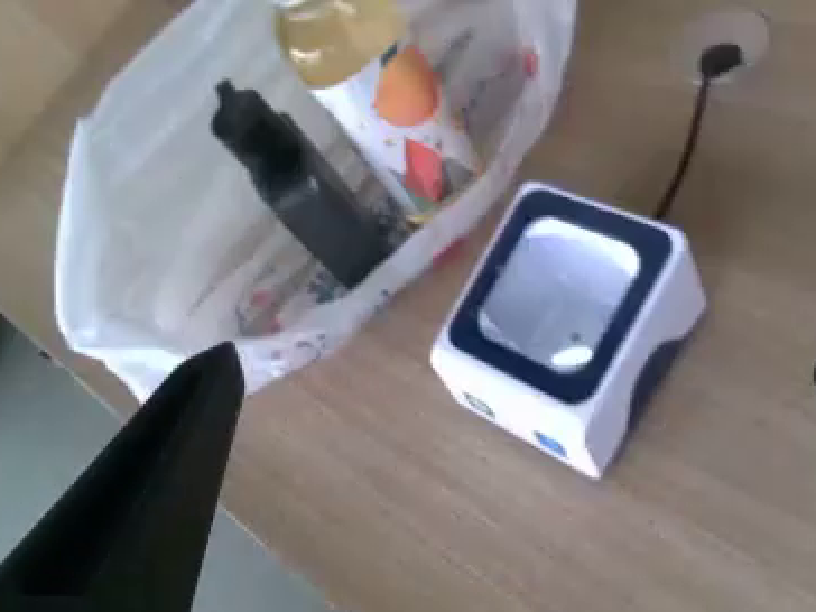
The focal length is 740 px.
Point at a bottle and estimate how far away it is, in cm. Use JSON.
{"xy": [346, 43], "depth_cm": 37.1}
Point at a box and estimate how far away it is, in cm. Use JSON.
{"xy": [581, 306], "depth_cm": 35.4}
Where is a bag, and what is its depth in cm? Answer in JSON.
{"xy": [187, 272], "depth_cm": 48.7}
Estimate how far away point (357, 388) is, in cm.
44.8
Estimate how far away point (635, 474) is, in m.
0.373
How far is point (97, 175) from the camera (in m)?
0.409
